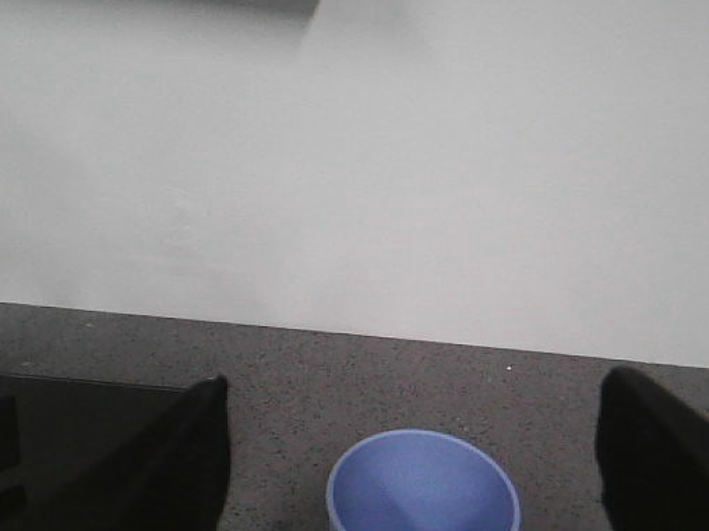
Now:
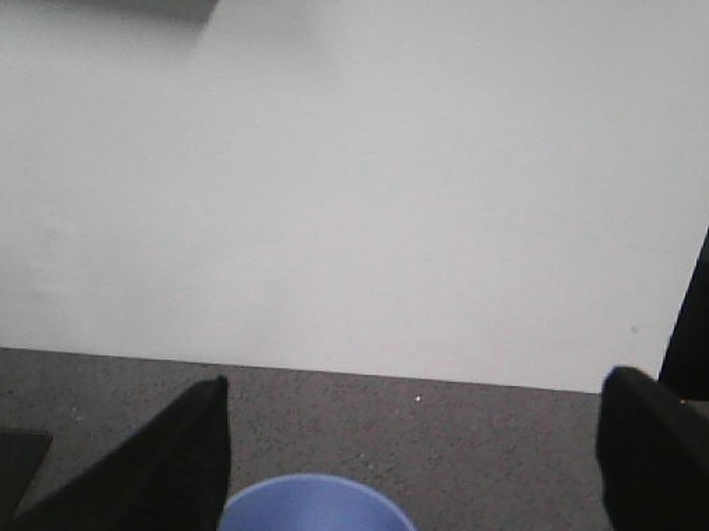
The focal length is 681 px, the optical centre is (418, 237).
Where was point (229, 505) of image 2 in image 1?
[345, 457]
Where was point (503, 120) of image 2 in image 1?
[592, 101]
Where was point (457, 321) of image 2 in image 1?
[546, 295]
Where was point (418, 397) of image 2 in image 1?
[509, 367]
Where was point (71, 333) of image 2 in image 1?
[199, 303]
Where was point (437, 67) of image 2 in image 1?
[528, 52]
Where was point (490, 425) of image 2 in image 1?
[579, 394]
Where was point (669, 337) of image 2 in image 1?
out of view
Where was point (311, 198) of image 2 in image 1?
[409, 180]
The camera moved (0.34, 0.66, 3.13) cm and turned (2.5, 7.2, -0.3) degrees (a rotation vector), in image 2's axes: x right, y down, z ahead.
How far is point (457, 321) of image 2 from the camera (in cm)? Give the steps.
In image 1: (546, 295)
Lens distortion: small
Corrected for the turn = (546, 295) rotated by (-2.5, -7.2, 0.3) degrees = (459, 324)
Shift in y = 324 - 321 = 3 px, too small to triangulate
Depth by eye ~ 55.0 cm
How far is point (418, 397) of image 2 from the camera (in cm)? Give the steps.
In image 1: (509, 367)
Lens distortion: small
Corrected for the turn = (509, 367) rotated by (-2.5, -7.2, 0.3) degrees = (423, 397)
Shift in x = 423 - 418 = 5 px, too small to triangulate
Depth by eye ~ 54.2 cm
